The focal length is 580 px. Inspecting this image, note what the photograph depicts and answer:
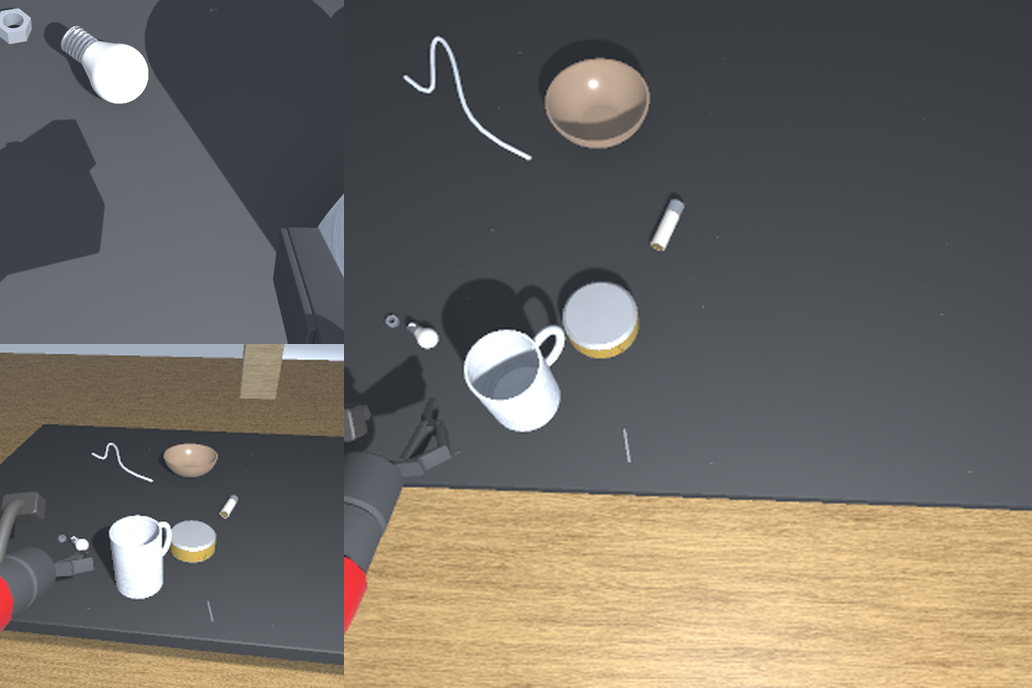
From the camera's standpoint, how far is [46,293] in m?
0.192

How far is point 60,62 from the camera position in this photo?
0.242 meters

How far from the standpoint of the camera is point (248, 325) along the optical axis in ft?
0.644

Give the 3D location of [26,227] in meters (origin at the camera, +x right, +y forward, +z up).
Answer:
(-0.051, 0.203, -0.020)

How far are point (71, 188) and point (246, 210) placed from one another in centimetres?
6.6

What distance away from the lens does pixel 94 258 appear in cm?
20.1

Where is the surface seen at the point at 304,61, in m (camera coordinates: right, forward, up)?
(0.059, 0.260, 0.050)

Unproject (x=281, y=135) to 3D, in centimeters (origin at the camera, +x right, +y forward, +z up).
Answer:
(4.5, 23.8, 1.5)

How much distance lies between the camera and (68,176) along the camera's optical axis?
215mm

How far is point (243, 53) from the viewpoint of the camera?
25.8 cm

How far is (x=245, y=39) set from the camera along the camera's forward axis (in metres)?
0.263

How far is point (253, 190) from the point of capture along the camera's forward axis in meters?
0.223

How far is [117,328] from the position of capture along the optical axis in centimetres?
19.0
